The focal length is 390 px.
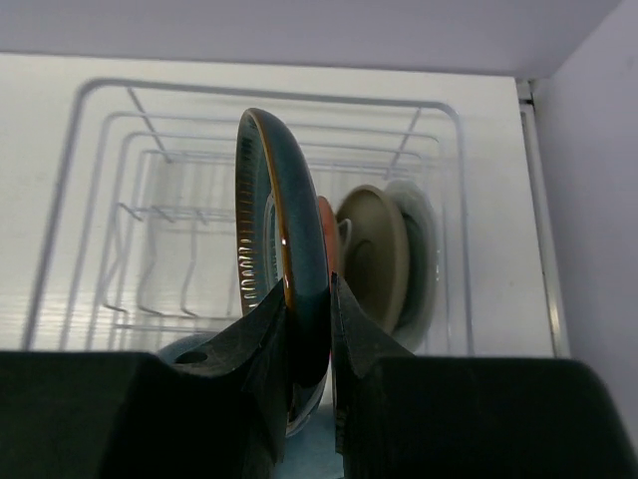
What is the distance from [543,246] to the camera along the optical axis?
43.5 cm

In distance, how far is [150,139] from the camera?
0.416m

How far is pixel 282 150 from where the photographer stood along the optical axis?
13.6cm

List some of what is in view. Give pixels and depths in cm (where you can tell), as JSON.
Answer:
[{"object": "orange-red plate", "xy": [328, 235]}, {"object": "grey-olive plate", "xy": [374, 254], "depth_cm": 31.4}, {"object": "pale plate", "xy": [424, 250], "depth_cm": 27.4}, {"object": "teal-blue plate", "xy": [284, 221], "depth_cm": 12.4}]

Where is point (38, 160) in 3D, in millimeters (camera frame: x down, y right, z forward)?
(-80, -298, 400)

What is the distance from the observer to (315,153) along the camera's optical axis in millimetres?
426

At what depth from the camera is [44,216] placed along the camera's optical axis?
387 mm

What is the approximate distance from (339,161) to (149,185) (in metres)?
0.201

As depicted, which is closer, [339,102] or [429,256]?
[429,256]

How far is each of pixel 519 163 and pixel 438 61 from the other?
150 millimetres

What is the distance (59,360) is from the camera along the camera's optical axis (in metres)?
0.034

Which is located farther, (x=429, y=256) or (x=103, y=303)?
(x=103, y=303)

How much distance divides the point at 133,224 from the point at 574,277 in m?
0.468

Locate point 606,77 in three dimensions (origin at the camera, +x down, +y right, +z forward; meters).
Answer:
(-0.160, 0.279, 0.387)

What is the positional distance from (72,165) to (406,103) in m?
0.366

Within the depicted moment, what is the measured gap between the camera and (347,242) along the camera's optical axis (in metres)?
0.332

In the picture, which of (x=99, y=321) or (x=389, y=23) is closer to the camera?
(x=99, y=321)

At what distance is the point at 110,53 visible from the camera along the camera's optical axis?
42.8cm
